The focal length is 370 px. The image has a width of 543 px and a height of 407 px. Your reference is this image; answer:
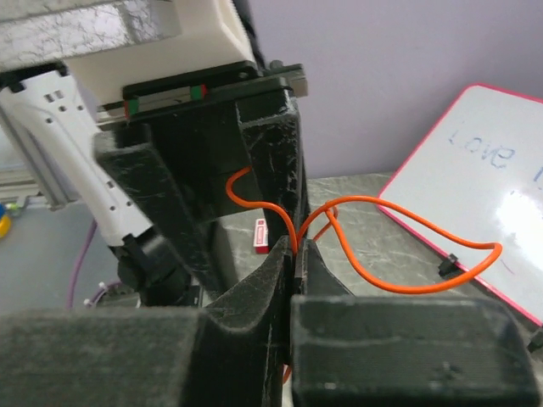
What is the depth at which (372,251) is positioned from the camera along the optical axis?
23.80 inches

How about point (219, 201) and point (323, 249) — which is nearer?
point (219, 201)

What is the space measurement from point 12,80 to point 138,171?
334 mm

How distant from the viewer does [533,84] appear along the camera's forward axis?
2.256 feet

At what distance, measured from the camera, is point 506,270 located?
1.580ft

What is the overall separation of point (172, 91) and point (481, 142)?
601 millimetres

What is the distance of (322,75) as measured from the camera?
2.158 feet

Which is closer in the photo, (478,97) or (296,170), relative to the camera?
(296,170)

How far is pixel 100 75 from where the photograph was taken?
0.133 meters

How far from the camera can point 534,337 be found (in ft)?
1.388

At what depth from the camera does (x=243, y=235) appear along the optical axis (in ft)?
2.178

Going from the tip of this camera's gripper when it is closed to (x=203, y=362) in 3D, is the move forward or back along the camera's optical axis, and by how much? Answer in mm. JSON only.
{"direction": "back", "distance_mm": 113}

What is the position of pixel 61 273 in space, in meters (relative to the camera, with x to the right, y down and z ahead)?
(-0.336, 0.113, 0.632)

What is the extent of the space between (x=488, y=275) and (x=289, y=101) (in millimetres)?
495

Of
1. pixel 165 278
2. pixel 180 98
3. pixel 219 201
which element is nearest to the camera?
pixel 180 98

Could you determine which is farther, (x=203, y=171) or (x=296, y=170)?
(x=203, y=171)

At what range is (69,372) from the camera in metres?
0.033

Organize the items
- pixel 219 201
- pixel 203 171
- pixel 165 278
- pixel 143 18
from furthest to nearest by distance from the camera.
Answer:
pixel 165 278
pixel 219 201
pixel 203 171
pixel 143 18

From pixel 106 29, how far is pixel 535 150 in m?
0.622

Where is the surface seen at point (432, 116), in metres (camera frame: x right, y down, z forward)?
(0.330, -0.179, 0.722)

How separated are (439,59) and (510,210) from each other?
31.4cm

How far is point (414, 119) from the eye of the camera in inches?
28.48

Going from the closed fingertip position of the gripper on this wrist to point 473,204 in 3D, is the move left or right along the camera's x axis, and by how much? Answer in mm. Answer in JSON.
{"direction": "right", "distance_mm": 311}

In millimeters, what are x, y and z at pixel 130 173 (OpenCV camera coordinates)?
(-50, -11, 137)

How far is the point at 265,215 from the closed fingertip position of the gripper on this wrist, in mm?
24

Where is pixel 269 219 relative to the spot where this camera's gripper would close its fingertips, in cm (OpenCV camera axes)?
(-1.2, -1.1, 1.5)
